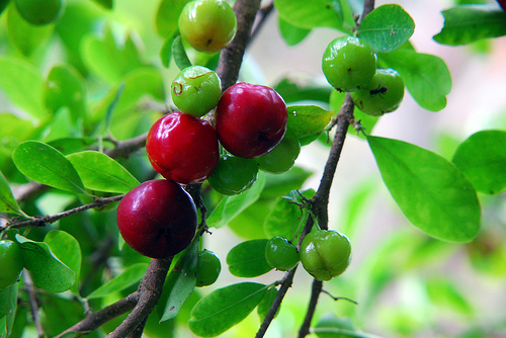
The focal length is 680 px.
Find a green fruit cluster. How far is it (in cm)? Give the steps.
Position in the image: (361, 76)
Edge pixels: (328, 45), (397, 107)
Apparent span = sqrt((397 - 328)^2 + (107 - 45)^2) = 93 px
Actual span ≈ 2.4 cm
Depth = focal length * actual span / apparent span = 680 * 2.4 / 93 = 17.5 cm
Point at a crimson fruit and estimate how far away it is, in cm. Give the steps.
Position in the image: (157, 219)
Edge pixels: (117, 213), (196, 224)
Apparent span = sqrt((196 - 117)^2 + (224 - 213)^2) = 80 px
Actual span ≈ 1.9 cm
Depth = focal length * actual span / apparent span = 680 * 1.9 / 80 = 16.1 cm
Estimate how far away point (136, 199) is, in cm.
16.4
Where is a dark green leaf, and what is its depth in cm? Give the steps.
Position in the image: (428, 189)
Edge pixels: (368, 137), (476, 234)
Apparent span = sqrt((476 - 368)^2 + (234 - 137)^2) = 145 px
Actual span ≈ 4.2 cm
Depth = focal length * actual span / apparent span = 680 * 4.2 / 145 = 19.7 cm
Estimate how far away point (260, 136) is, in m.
0.160
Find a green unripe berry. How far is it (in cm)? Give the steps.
Position in the image: (348, 63)
Edge pixels: (338, 89), (358, 38)
Apparent span = sqrt((358 - 338)^2 + (89 - 38)^2) = 55 px
Actual span ≈ 1.4 cm
Depth = focal length * actual span / apparent span = 680 * 1.4 / 55 = 17.3 cm
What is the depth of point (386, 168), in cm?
20.2
